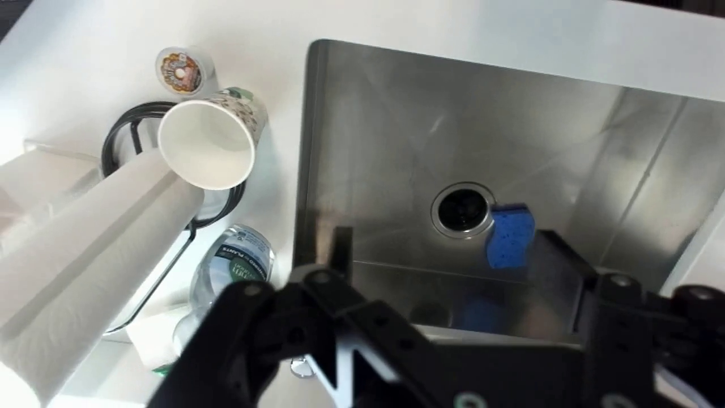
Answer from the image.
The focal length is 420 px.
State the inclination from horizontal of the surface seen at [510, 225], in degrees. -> 4
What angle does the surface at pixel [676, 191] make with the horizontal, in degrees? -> 71
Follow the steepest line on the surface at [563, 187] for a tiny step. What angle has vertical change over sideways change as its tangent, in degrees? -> 4
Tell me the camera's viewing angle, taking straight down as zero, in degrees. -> 29
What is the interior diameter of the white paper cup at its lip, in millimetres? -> 82
